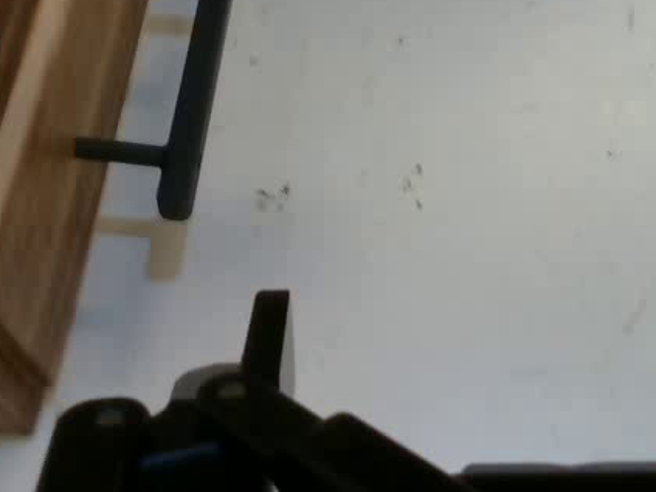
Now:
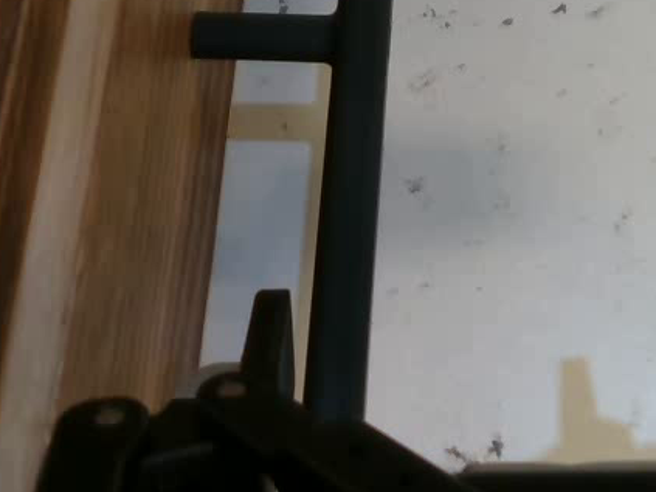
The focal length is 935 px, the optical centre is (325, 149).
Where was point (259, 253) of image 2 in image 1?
[156, 90]
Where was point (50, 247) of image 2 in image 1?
out of view
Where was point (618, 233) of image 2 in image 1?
[366, 87]
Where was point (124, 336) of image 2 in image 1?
[84, 55]
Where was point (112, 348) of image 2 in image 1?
[79, 52]
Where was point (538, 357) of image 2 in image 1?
[315, 145]
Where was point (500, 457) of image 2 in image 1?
[288, 193]
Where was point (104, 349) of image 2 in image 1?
[77, 46]
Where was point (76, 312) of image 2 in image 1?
[69, 9]
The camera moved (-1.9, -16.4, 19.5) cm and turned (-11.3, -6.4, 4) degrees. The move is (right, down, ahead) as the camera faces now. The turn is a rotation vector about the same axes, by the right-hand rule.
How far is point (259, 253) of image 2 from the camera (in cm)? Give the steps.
Match in image 1: (156, 90)
Lens distortion: small
Corrected for the turn = (156, 90) rotated by (11.3, 6.4, -4) degrees = (249, -89)
Disparity in y = -89 - 253 = -342 px
Pixels from centre = -89 - 149 = -238 px
Depth = (focal length * move down - pixels from centre * move ahead) / disparity = (935 * (-16.4) - (-238) * 19.5) / (-342) = (-15334 - (-4641)) / (-342) = -10693 / (-342) = 31.3 cm
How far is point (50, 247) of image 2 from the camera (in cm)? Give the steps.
Match in image 1: out of view, so can't triangulate
Depth: about 19.0 cm
